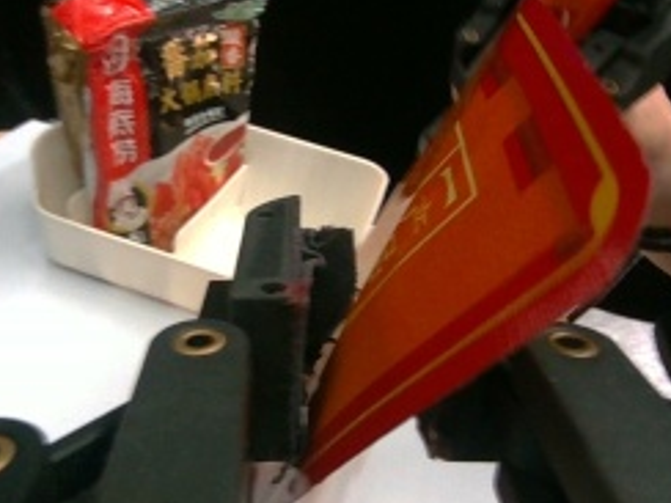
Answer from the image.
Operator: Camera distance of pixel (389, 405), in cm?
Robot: Roughly 7.4 cm.
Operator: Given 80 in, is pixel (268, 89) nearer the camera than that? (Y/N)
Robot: Y.
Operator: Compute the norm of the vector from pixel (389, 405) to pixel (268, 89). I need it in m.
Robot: Roughly 0.895 m.
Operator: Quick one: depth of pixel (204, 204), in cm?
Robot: Roughly 44.6 cm.
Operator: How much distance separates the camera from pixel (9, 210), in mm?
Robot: Roughly 464 mm.
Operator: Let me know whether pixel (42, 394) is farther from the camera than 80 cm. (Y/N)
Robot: N.
